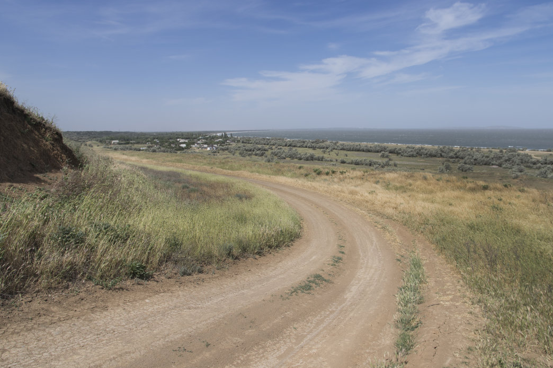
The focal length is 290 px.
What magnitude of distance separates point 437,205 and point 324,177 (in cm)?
1604

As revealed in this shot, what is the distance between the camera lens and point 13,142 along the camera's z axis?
33.3 ft

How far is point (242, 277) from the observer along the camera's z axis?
7622mm

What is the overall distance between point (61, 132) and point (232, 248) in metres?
10.6

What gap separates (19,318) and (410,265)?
9.33 meters

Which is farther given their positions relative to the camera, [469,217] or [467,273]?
[469,217]

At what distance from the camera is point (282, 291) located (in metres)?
6.87

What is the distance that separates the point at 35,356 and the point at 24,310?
1255 mm

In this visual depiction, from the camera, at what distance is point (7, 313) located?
4.64m

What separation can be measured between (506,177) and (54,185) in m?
42.9

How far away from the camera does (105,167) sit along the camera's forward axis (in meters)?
14.1

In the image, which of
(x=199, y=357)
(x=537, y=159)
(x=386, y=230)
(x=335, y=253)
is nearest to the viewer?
(x=199, y=357)

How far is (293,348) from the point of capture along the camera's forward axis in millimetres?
4723

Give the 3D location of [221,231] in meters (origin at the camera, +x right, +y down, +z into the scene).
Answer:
(-1.80, 1.59, 9.65)

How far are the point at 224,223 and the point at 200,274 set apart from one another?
3.29 m

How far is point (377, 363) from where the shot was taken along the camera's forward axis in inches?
174

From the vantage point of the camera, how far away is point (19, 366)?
3.71 m

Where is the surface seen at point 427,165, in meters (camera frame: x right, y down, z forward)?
(27.30, -3.26, 50.92)

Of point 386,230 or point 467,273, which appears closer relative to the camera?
point 467,273

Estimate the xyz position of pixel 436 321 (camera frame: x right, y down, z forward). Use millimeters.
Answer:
(3290, 2820, 5715)

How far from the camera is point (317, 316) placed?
584cm

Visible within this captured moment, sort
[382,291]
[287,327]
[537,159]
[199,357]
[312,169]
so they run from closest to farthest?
[199,357] → [287,327] → [382,291] → [312,169] → [537,159]

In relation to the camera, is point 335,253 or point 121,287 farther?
point 335,253
